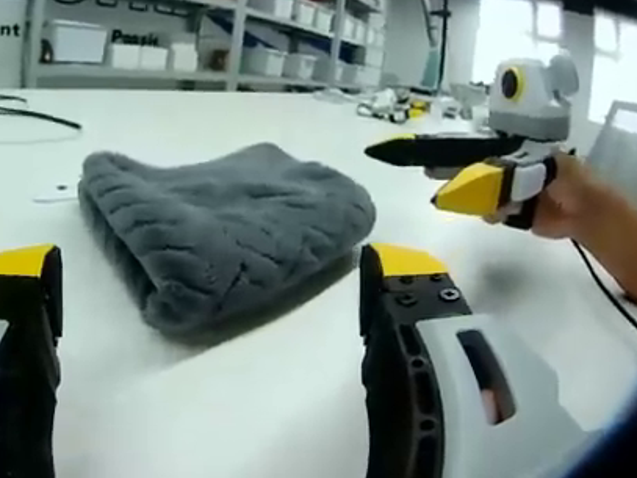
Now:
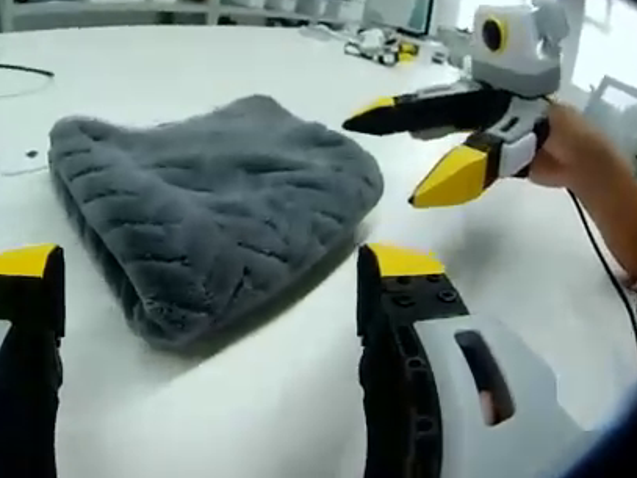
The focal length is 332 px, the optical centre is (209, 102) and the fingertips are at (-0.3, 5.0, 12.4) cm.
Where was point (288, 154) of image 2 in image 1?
[286, 183]
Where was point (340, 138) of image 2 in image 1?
[333, 173]
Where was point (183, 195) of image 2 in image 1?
[194, 207]
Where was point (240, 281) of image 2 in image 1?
[238, 274]
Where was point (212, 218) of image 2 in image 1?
[217, 222]
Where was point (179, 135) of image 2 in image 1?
[192, 171]
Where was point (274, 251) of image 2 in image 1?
[269, 253]
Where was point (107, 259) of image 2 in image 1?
[127, 261]
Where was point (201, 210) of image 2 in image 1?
[208, 216]
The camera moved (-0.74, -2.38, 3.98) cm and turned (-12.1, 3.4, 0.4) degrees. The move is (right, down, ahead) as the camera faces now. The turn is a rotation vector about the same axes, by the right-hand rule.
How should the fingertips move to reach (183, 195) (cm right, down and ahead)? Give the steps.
In image 1: (194, 207)
Lens distortion: small
Corrected for the turn = (194, 207) rotated by (12.1, -3.4, -0.4) degrees = (176, 134)
Disparity in y = 134 - 195 = -61 px
Pixels from centre = 134 - 102 = 32 px
Depth = (focal length × move down - pixels from centre × move ahead) / disparity = (332 × (-2.38) - 32 × 3.98) / (-61) = (-790.16 - 127.36) / (-61) = -917.52 / (-61) = 15.0 cm
Right of the camera = (x - centre x) × depth / focal length = (183 - 209) × 15.0 / 332 = -1.2 cm
Down from the camera = (y - centre y) × depth / focal length = (195 - 102) × 15.0 / 332 = 4.2 cm
Offset = (right, down, depth) - fingertips = (-1.2, 4.2, 15.0) - (-0.3, 5.0, 12.4) = (-0.9, -0.8, 2.6) cm
Between the fingers? no
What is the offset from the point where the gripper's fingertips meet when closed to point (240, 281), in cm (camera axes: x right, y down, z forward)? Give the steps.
In image 1: (238, 274)
Lens distortion: noticeable, but triangulation still works here
Corrected for the turn = (238, 274) rotated by (12.1, -3.4, -0.4) degrees = (218, 192)
Disparity in y = 192 - 281 = -89 px
Pixels from centre = 192 - 102 = 90 px
Depth = (focal length × move down - pixels from centre × move ahead) / disparity = (332 × (-2.38) - 90 × 3.98) / (-89) = (-790.16 - 358.2) / (-89) = -1148.36 / (-89) = 12.9 cm
Right of the camera ≈ 1.4 cm
Down from the camera ≈ 7.8 cm
Offset = (right, down, depth) - fingertips = (1.4, 7.8, 12.9) - (-0.3, 5.0, 12.4) = (1.7, 2.8, 0.5) cm
Between the fingers? no
